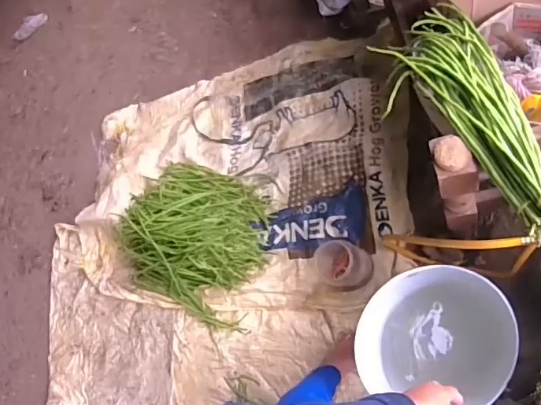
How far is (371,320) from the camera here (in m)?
0.975

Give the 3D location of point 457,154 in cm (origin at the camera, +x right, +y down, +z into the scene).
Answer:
(29.1, -7.8, 71.5)

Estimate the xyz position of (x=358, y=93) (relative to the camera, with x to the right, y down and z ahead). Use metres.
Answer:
(0.264, -0.332, 1.427)

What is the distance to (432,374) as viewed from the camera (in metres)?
1.065

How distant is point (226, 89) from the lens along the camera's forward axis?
65.40 inches

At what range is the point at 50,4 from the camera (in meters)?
2.366

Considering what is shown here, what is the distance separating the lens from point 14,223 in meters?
1.914

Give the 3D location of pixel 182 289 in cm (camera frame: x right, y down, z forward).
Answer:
(-26.9, 26.1, 143.0)

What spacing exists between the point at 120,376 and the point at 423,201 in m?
1.146

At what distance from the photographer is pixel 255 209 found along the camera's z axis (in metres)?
1.440

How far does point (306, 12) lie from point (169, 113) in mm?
619

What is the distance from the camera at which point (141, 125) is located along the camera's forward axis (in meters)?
1.766

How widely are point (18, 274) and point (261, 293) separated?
1.138m

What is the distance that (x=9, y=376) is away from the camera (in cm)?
174.9

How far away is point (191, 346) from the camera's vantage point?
1.452 metres
